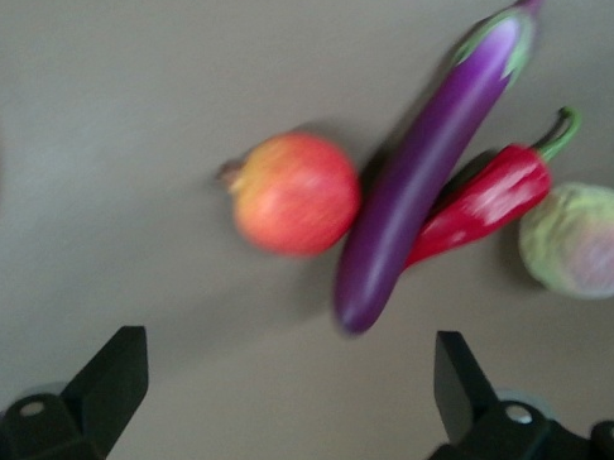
Query: I'm curious how wide the red fruit is.
Result: 7.8 cm
Query: the depth at the red fruit?
Result: 27.7 cm
